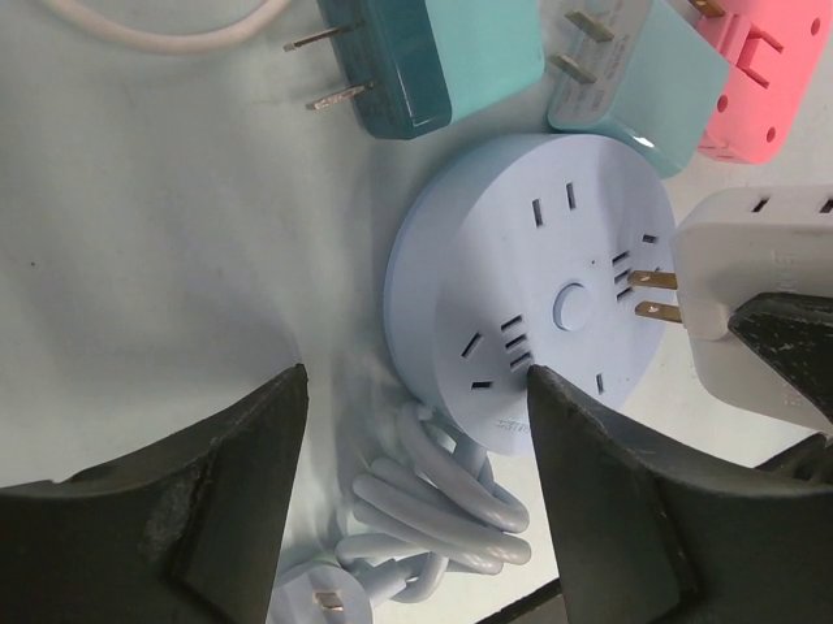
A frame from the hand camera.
camera frame (x forward, y left, z up): where is the white plug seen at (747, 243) relative to the fingertip point, in mm?

(-36, -76, 34)

Tell me the x, y, z offset in mm from the gripper's fingertips to the pink power strip, along camera axes x forward, y left, z up.

(31, -128, 117)

